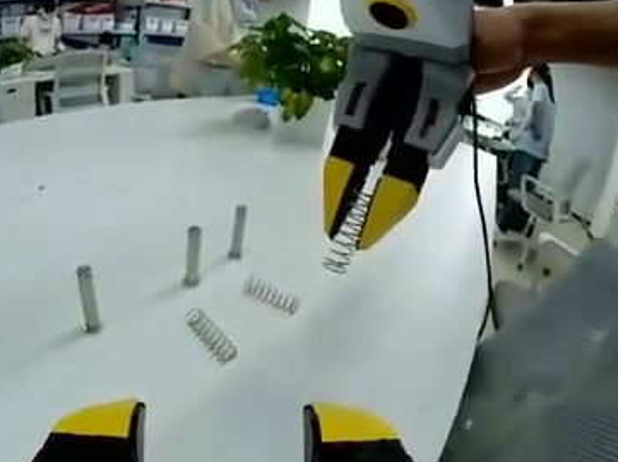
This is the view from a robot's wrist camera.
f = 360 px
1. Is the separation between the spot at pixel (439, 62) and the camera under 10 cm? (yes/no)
no
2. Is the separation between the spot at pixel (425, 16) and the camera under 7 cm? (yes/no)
no
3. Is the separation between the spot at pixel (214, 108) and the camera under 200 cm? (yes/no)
yes
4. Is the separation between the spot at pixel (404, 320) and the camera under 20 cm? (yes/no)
no
